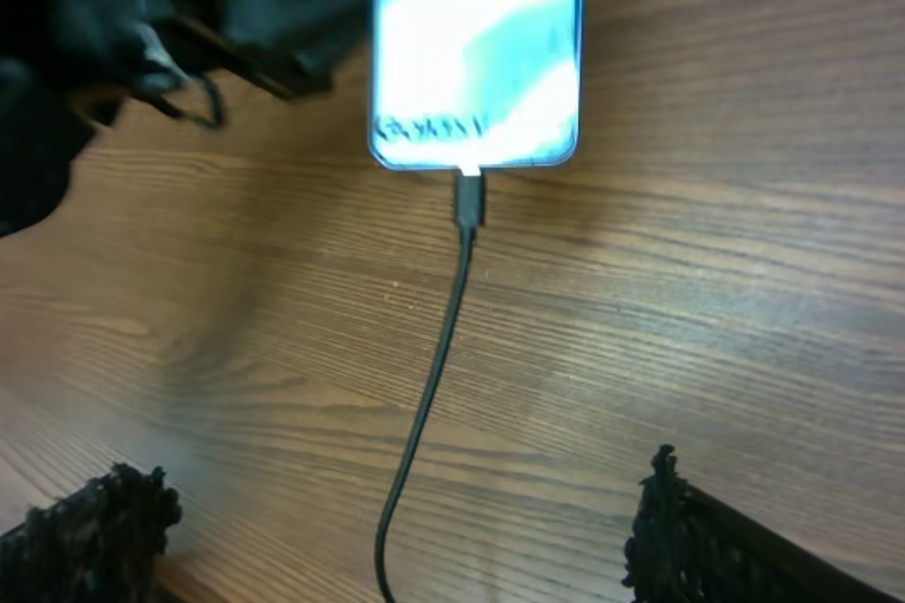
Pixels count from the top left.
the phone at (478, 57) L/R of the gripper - right
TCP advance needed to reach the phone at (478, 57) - 13.6 cm
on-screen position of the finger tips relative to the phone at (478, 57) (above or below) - below
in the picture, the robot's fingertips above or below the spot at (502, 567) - above
